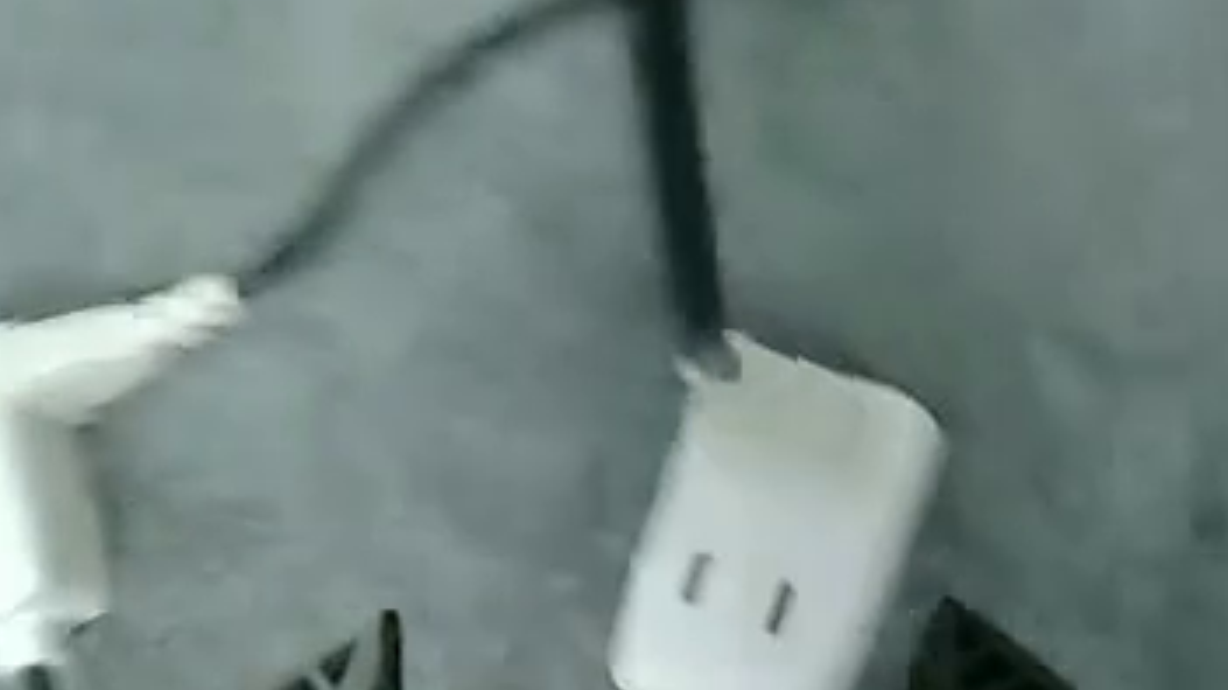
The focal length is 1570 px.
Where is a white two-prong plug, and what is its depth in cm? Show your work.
Position in the image: (802, 471)
Edge pixels: (641, 534), (884, 614)
Size in the image = √((884 - 641)² + (614 - 534)²) = 256 px
Real size ≈ 3.3 cm
Distance from the camera = focal length × real size / size in the image = 1570 × 3.3 / 256 = 20.2 cm
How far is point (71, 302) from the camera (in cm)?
28.0
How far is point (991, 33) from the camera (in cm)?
22.1
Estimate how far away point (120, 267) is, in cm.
27.7
